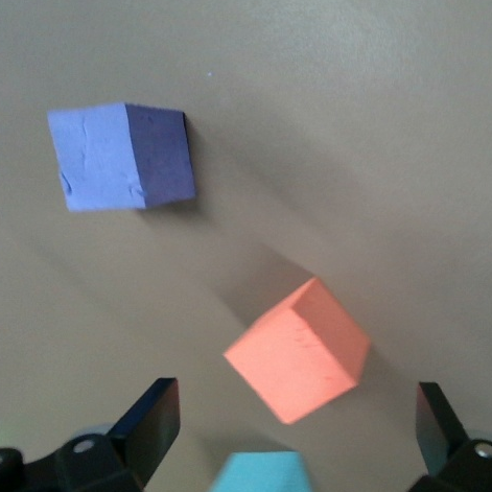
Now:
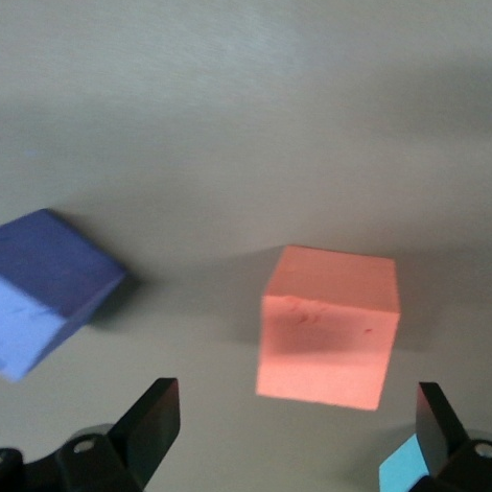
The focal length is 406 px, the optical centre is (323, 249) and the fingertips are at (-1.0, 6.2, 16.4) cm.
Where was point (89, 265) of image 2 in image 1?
[180, 175]
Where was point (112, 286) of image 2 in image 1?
[180, 199]
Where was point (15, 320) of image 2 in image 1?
[117, 178]
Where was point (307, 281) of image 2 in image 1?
[316, 317]
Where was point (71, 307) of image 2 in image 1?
[153, 199]
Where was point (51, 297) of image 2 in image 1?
[149, 183]
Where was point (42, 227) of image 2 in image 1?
[175, 125]
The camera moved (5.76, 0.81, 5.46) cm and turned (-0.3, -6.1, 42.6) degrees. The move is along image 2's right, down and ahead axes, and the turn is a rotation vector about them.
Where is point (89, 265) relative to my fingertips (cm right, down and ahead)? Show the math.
Match in image 1: (180, 175)
Lens distortion: small
Corrected for the turn = (180, 175) rotated by (0.3, 6.1, -42.6) degrees = (211, 273)
Disparity in x = 211 - 89 = 122 px
Pixels from centre = 211 - 323 = -112 px
Depth = (focal length · move right - pixels from centre · move ahead) / disparity = (406 · 5.76 - (-112) · 5.46) / 122 = (2338.56 - (-611.52)) / 122 = 2950.08 / 122 = 24.2 cm
Right of the camera ≈ -14.1 cm
Down from the camera ≈ 1.0 cm
Offset = (right, down, depth) - fingertips = (-14.1, 1.0, 24.2) - (-1.0, 6.2, 16.4) = (-13.1, -5.2, 7.8) cm
Between the fingers? no
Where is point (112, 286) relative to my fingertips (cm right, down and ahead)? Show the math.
Match in image 1: (180, 199)
Lens distortion: small
Corrected for the turn = (180, 199) rotated by (0.3, 6.1, -42.6) degrees = (226, 290)
Disparity in x = 226 - 112 = 114 px
Pixels from centre = 226 - 323 = -97 px
Depth = (focal length · move right - pixels from centre · move ahead) / disparity = (406 · 5.76 - (-97) · 5.46) / 114 = (2338.56 - (-529.62)) / 114 = 2868.18 / 114 = 25.2 cm
Right of the camera = (x - centre x) · depth / focal length = (112 - 323) · 25.2 / 406 = -13.1 cm
Down from the camera = (y - centre y) · depth / focal length = (286 - 249) · 25.2 / 406 = 2.3 cm
Offset = (right, down, depth) - fingertips = (-13.1, 2.3, 25.2) - (-1.0, 6.2, 16.4) = (-12.1, -3.9, 8.8) cm
Between the fingers? no
